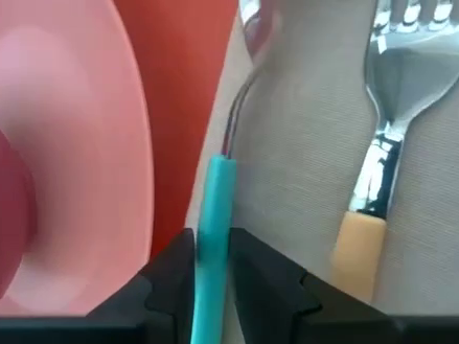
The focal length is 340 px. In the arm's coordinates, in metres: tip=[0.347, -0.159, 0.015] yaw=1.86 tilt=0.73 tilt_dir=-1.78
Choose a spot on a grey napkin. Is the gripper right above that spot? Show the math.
Grey napkin: at (458, 272)
Going straight down, the gripper lands at: (217, 244)
Error right in the image ≈ 0.060 m
Error up in the image ≈ 0.000 m
Image right, in the arm's axes = (cos(yaw), sin(yaw)) = (cos(1.86), sin(1.86)) = (-0.285, 0.958)
Image up, in the arm's axes = (-sin(yaw), cos(yaw)) = (-0.958, -0.285)
Move = error right × image right + error up × image up = 0.060 × (-0.285, 0.958) + 0.000 × (-0.958, -0.285) = (-0.017, 0.057) m
New position = tip + move = (0.347, -0.159) + (-0.017, 0.057) = (0.330, -0.102) m
Length of the move = √((-0.017)² + 0.057²) = 0.059 m
Lined up (within 0.02 m)? 0.059 ≥ 0.02, so no
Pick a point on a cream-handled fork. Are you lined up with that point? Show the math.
Cream-handled fork: at (383, 157)
Going straight down, the gripper lands at: (217, 244)
Error right in the image ≈ 0.045 m
Error up in the image ≈ 0.027 m
Image right, in the arm's axes = (cos(yaw), sin(yaw)) = (cos(1.86), sin(1.86)) = (-0.285, 0.958)
Image up, in the arm's axes = (-sin(yaw), cos(yaw)) = (-0.958, -0.285)
Move = error right × image right + error up × image up = 0.045 × (-0.285, 0.958) + 0.027 × (-0.958, -0.285) = (-0.039, 0.035) m
New position = tip + move = (0.347, -0.159) + (-0.039, 0.035) = (0.308, -0.124) m
Length of the move = √((-0.039)² + 0.035²) = 0.052 m
Lined up (within 0.02 m)? 0.052 ≥ 0.02, so no
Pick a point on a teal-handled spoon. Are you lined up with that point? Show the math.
Teal-handled spoon: at (220, 178)
Going straight down, the gripper lands at: (217, 244)
Error right in the image ≈ 0.002 m
Error up in the image ≈ 0.021 m
Image right, in the arm's axes = (cos(yaw), sin(yaw)) = (cos(1.86), sin(1.86)) = (-0.285, 0.958)
Image up, in the arm's axes = (-sin(yaw), cos(yaw)) = (-0.958, -0.285)
Move = error right × image right + error up × image up = 0.002 × (-0.285, 0.958) + 0.021 × (-0.958, -0.285) = (-0.021, -0.004) m
New position = tip + move = (0.347, -0.159) + (-0.021, -0.004) = (0.326, -0.163) m
Length of the move = √((-0.021)² + (-0.004)²) = 0.021 m
Lined up (within 0.02 m)? 0.021 ≥ 0.02, so no
